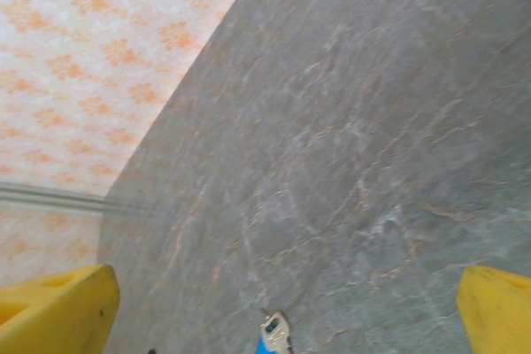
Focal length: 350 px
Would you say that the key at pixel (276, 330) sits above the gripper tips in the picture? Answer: No.
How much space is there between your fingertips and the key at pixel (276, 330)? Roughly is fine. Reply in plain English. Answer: The key at pixel (276, 330) sits 0.18m from the gripper's fingertips.
